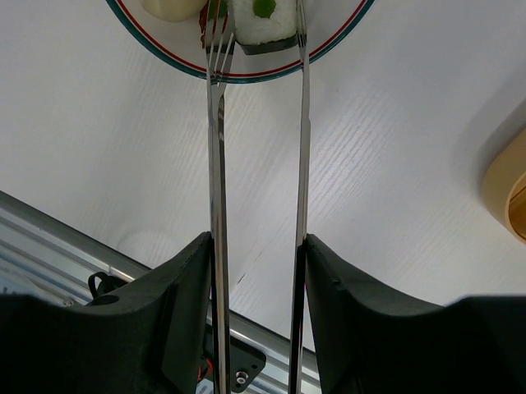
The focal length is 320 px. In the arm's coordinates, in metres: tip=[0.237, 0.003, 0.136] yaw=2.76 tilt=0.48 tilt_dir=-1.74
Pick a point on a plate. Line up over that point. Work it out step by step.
Plate: at (174, 43)
Spot straight below the gripper: (279, 164)
Offset right in the picture ~ -0.074 m
Offset up in the picture ~ 0.091 m
Picture right, in the arm's axes = (cos(yaw), sin(yaw)) = (cos(2.76), sin(2.76)) = (-0.928, 0.372)
Picture up, in the arm's axes = (-sin(yaw), cos(yaw)) = (-0.372, -0.928)
Move = offset right * picture right + offset up * picture up = -0.074 * (-0.928, 0.372) + 0.091 * (-0.372, -0.928) = (0.035, -0.112) m
Goal = tip + move = (0.237, 0.003) + (0.035, -0.112) = (0.272, -0.109) m
Distance to move = sqrt(0.035**2 + (-0.112)**2) = 0.117 m
Lined up to begin with (within 0.02 m)? 0.117 >= 0.02, so no
